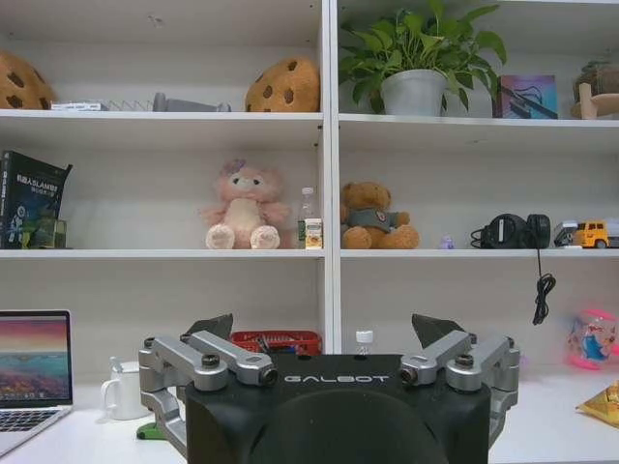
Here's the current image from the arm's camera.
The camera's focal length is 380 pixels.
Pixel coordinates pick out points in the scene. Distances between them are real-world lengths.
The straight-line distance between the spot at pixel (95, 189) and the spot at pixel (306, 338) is 78 cm.
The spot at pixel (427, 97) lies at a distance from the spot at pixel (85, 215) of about 104 cm.
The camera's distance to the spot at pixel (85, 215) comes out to 113 cm.
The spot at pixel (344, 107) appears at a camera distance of 118 cm.
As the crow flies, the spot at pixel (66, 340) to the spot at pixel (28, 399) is 15 cm.
